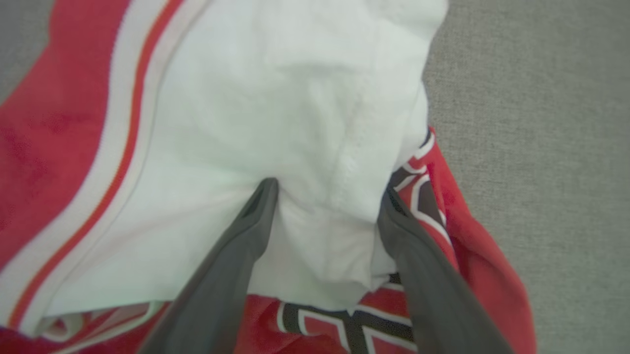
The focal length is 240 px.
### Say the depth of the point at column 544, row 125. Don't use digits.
twelve centimetres

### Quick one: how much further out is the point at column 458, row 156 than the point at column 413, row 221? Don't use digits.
three centimetres

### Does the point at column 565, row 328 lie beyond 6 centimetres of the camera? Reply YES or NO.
YES

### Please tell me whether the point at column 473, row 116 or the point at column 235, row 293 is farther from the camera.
the point at column 473, row 116

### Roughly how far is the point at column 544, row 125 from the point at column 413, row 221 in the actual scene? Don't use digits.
ten centimetres

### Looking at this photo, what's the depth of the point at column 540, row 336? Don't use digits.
eleven centimetres

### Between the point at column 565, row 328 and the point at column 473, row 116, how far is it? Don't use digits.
twelve centimetres

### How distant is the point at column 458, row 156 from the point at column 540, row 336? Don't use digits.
ten centimetres

